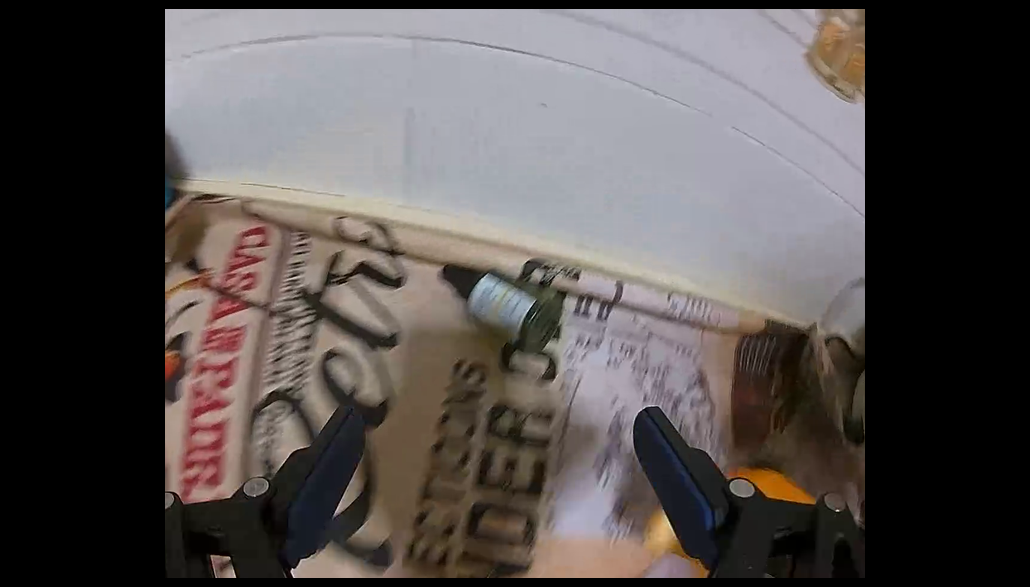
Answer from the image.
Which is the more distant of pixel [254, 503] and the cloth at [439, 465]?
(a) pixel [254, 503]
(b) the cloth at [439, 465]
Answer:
b
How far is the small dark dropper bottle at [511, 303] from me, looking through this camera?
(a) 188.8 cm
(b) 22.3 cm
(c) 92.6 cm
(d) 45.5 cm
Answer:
b
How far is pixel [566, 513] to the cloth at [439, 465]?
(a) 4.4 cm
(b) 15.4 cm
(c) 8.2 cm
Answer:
c
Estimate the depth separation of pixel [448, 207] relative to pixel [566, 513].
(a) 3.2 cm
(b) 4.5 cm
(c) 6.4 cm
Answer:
c
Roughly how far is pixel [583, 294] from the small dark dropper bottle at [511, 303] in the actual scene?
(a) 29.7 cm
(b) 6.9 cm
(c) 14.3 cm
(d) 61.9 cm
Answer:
b
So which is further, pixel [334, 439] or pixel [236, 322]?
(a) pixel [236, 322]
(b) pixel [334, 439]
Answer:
a
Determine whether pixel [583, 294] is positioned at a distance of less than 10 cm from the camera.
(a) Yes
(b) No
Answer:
b
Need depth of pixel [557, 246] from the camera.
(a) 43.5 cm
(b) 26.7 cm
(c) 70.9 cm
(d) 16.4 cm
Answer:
b
